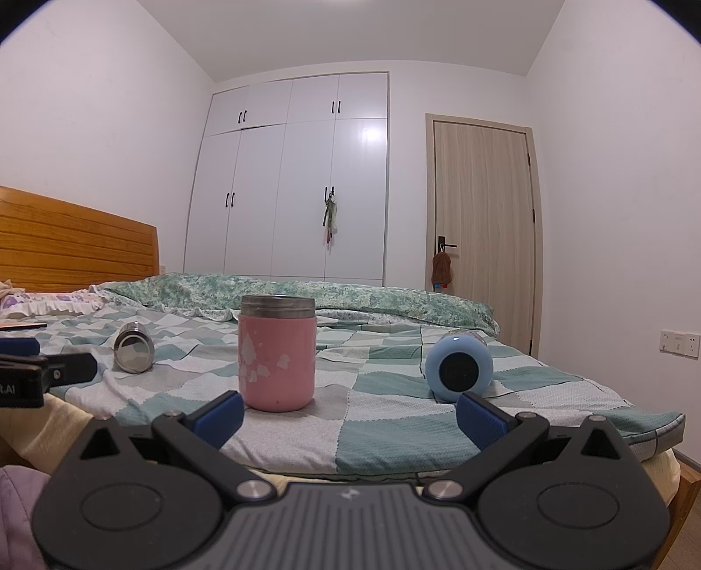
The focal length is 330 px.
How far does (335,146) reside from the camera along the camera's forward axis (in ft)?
7.788

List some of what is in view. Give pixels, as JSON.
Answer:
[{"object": "pillow", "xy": [47, 302]}]

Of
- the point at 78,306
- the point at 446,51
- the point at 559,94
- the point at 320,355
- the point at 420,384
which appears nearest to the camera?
the point at 420,384

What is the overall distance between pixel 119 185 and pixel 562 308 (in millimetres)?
3225

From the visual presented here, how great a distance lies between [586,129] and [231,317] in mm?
2302

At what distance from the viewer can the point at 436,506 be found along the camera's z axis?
2.03 inches

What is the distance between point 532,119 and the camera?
214.4 cm

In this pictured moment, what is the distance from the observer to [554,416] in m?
0.220

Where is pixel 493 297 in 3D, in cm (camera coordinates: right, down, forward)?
(106.0, -13.8, 226.4)

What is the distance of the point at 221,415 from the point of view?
0.363 feet

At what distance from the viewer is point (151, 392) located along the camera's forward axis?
0.989 feet

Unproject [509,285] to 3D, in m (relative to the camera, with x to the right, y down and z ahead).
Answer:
(1.190, -0.228, 2.244)

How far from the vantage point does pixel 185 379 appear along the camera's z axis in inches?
14.81

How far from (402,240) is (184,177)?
196.8cm

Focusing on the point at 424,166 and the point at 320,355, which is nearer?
the point at 320,355

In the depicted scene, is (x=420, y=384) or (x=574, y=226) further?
(x=574, y=226)

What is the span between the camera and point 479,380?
0.342 metres

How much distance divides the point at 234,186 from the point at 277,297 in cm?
260.9
